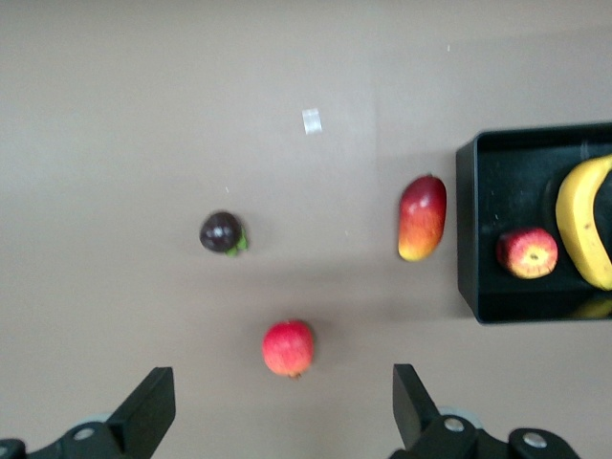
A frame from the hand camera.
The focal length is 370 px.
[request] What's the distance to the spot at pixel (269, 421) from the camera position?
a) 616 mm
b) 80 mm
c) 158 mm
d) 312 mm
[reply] a
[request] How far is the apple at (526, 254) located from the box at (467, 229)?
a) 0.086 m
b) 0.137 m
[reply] a
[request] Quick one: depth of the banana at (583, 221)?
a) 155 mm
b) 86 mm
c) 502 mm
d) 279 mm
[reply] c
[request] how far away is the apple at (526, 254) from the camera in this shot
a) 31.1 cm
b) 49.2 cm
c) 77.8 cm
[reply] b
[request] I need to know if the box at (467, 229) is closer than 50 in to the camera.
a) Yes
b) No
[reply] a
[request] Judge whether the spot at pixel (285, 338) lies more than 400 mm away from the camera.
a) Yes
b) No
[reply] a
